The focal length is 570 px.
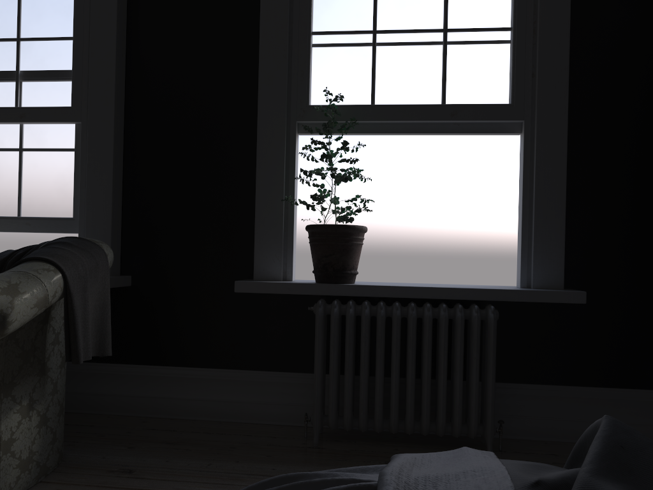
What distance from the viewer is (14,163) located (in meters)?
3.80

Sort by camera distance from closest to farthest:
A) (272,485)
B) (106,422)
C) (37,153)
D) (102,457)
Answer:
(272,485) → (102,457) → (106,422) → (37,153)

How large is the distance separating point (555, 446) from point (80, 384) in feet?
9.84

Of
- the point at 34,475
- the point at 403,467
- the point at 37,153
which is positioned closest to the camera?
the point at 403,467

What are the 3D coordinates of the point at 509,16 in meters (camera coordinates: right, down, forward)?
(1.09, -1.43, 3.38)

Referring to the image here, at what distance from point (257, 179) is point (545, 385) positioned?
215 cm

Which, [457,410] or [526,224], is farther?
[526,224]

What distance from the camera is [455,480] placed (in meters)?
0.92

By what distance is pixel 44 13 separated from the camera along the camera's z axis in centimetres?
372

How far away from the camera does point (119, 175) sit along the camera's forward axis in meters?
3.69

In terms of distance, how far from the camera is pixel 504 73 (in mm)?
3377

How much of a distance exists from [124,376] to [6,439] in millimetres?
1367

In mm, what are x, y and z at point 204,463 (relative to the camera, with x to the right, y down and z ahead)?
(-622, 1055, 2879)

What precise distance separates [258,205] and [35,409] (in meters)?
1.64

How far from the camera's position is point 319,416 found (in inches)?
126

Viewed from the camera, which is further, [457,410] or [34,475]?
[457,410]

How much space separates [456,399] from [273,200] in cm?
158

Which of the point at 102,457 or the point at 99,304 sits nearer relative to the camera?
the point at 99,304

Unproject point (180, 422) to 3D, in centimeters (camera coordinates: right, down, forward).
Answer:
(-92, 105, 356)

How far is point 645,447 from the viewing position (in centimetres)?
82

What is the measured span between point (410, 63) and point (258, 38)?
1.00m

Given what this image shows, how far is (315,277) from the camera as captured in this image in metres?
3.36

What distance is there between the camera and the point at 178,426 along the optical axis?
11.4 ft
